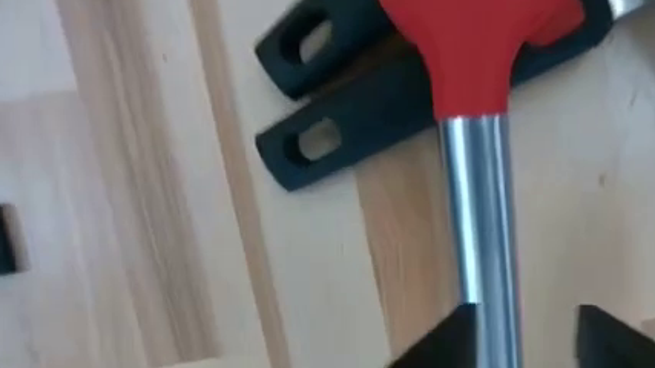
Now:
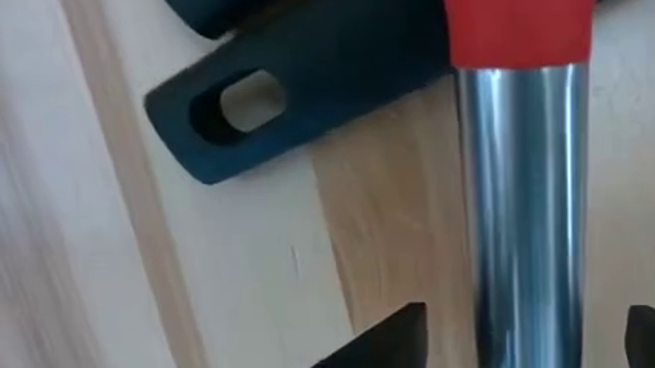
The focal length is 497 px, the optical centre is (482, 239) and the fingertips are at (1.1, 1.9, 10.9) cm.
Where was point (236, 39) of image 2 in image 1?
[312, 101]
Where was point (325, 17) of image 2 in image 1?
[366, 88]
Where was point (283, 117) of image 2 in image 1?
[339, 149]
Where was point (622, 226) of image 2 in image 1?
[568, 222]
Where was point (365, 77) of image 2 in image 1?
[390, 123]
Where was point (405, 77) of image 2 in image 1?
[415, 122]
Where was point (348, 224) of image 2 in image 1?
[378, 224]
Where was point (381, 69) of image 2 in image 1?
[399, 118]
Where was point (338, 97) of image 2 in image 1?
[373, 136]
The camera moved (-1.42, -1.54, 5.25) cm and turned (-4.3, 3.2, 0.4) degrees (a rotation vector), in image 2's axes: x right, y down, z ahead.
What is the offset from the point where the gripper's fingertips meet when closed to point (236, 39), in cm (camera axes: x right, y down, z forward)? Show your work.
Same point in image 1: (312, 101)
Lens distortion: small
Corrected for the turn = (312, 101) rotated by (4.3, -3.2, -0.4) degrees = (275, 58)
Shift in x = 275 - 236 = 39 px
Pixels from centre = 275 - 482 = -207 px
Depth = (focal length * move right - pixels from centre * move ahead) / shift = (497 * (-1.42) - (-207) * 5.25) / 39 = (-705.74 - (-1086.75)) / 39 = 381.01 / 39 = 9.8 cm
Right of the camera = (x - centre x) * depth / focal length = (236 - 482) * 9.8 / 497 = -4.9 cm
Down from the camera = (y - centre y) * depth / focal length = (39 - 239) * 9.8 / 497 = -3.9 cm
Offset = (right, down, depth) - fingertips = (-4.9, -3.9, 9.8) - (1.1, 1.9, 10.9) = (-6.0, -5.8, -1.1) cm
Is that point where the fingertips would close? no
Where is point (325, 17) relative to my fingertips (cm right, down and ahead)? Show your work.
Same point in image 1: (366, 88)
Lens distortion: small
Corrected for the turn = (366, 88) rotated by (4.3, -3.2, -0.4) degrees = (332, 45)
Shift in y = 45 - 17 = 28 px
Pixels from centre = 45 - 239 = -194 px
Depth = (focal length * move down - pixels from centre * move ahead) / shift = (497 * (-1.54) - (-194) * 5.25) / 28 = (-765.38 - (-1018.5)) / 28 = 253.12 / 28 = 9.0 cm
Right of the camera = (x - centre x) * depth / focal length = (325 - 482) * 9.0 / 497 = -2.8 cm
Down from the camera = (y - centre y) * depth / focal length = (17 - 239) * 9.0 / 497 = -4.0 cm
Offset = (right, down, depth) - fingertips = (-2.8, -4.0, 9.0) - (1.1, 1.9, 10.9) = (-3.9, -5.9, -1.9) cm
Is that point where the fingertips would close? no
